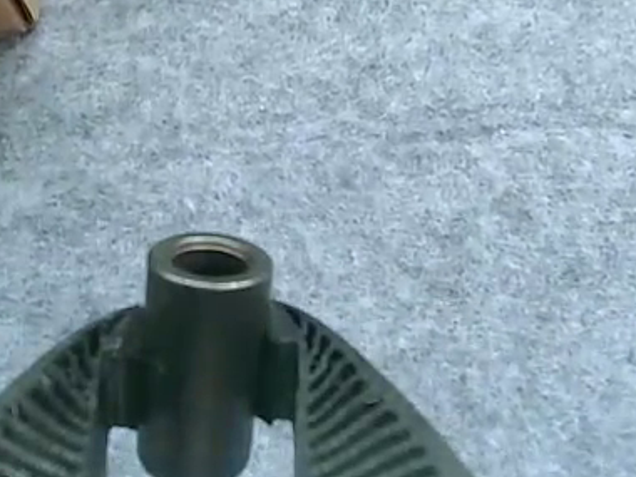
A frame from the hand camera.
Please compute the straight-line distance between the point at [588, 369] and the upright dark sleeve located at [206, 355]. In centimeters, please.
Approx. 11.1cm.
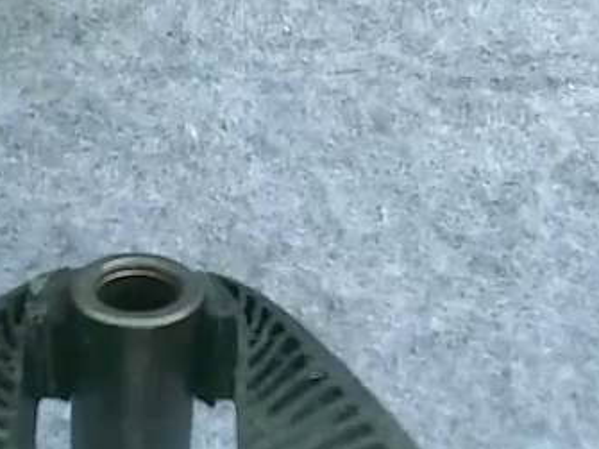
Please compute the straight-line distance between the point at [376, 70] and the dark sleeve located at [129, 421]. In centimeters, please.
Approx. 10.0cm.
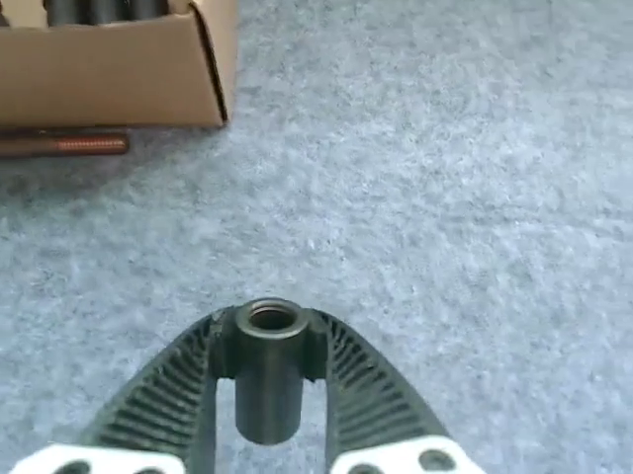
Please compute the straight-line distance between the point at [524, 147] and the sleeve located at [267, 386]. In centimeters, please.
Approx. 15.7cm.
